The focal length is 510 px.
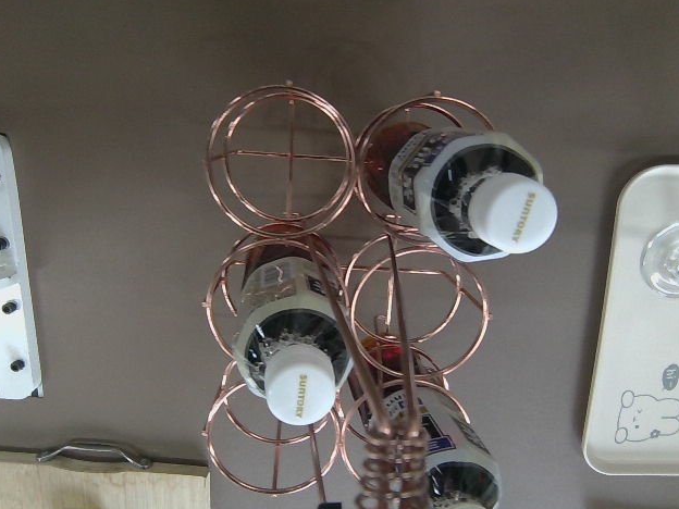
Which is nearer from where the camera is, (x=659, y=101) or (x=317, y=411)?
(x=317, y=411)

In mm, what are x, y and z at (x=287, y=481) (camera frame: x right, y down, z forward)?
(-54, 238, 529)

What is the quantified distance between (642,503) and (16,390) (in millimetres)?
649

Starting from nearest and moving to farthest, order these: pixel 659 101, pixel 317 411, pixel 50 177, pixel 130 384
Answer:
pixel 317 411, pixel 659 101, pixel 50 177, pixel 130 384

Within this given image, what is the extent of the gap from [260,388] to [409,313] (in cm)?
23.7

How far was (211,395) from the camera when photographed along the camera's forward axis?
0.50 meters

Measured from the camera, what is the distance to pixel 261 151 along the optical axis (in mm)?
435

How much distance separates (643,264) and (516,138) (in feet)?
0.54

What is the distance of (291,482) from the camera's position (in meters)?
0.53

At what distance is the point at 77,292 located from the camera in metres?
0.47

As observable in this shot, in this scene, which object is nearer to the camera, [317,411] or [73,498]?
[317,411]

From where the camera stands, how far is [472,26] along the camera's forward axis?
405mm

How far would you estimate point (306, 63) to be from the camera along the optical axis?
415mm

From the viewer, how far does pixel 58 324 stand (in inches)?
19.12

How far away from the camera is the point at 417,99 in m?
0.41

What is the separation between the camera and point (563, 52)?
0.41 meters

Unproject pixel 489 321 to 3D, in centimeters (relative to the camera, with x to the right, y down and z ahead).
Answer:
(14.0, 6.3, 47.4)

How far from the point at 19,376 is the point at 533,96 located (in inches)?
21.21

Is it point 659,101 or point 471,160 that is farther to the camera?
point 659,101

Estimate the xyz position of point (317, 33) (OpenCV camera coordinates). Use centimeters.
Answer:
(-1.8, -17.8, 40.9)

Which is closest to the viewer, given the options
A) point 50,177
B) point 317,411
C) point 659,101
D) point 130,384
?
point 317,411

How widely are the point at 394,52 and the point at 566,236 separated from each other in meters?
0.22

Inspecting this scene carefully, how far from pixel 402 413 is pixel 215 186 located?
24.5 cm
